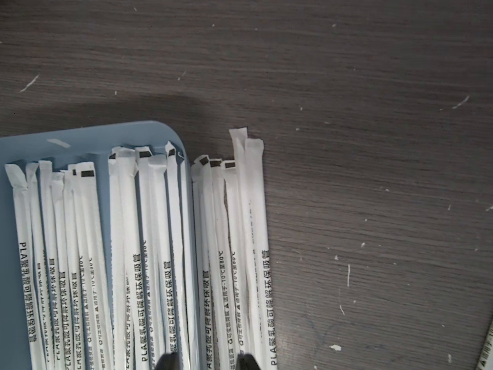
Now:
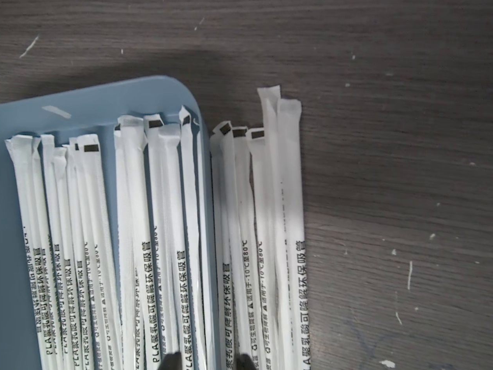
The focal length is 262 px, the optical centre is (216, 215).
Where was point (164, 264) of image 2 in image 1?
[152, 273]
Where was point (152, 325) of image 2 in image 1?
[141, 327]
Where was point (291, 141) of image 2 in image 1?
[256, 171]
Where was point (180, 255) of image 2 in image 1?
[166, 265]
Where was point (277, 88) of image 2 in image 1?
[244, 129]
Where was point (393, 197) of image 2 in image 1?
[334, 215]
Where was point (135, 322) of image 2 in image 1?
[126, 325]
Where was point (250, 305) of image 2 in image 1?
[226, 305]
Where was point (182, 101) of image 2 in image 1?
[168, 138]
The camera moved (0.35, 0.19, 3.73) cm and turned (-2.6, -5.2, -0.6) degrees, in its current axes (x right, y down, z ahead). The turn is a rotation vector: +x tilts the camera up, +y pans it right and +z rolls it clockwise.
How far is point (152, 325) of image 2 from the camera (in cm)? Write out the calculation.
Match in image 1: (141, 327)
Lens distortion: small, but non-square pixels can throw off triangulation
Estimated depth ≈ 20.0 cm
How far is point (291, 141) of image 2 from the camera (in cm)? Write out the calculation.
Match in image 1: (256, 171)
Lens distortion: small
Without the rotation = (256, 171) rotated by (2.6, 5.2, 0.6) degrees = (282, 158)
Shift in y = 158 - 141 = 17 px
Pixels from centre = 158 - 215 = -57 px
Depth = (focal length * move down - pixels from centre * move ahead) / shift = (262 * 0.19 - (-57) * 3.73) / 17 = (49.78 - (-212.61)) / 17 = 262.39 / 17 = 15.4 cm
